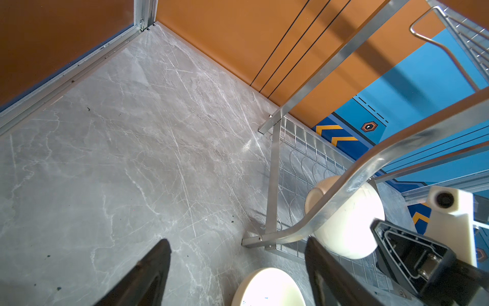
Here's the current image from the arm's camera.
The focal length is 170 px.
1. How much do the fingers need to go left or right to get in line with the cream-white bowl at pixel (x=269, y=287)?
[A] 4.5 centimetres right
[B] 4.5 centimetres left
[A]
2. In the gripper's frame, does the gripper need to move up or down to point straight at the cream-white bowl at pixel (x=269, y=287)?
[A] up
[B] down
[B]
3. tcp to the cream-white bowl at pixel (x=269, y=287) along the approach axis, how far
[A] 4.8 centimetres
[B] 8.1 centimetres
[B]
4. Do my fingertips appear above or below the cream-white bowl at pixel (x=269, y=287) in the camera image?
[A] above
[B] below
[A]
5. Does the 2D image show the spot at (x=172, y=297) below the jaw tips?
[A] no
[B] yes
[B]
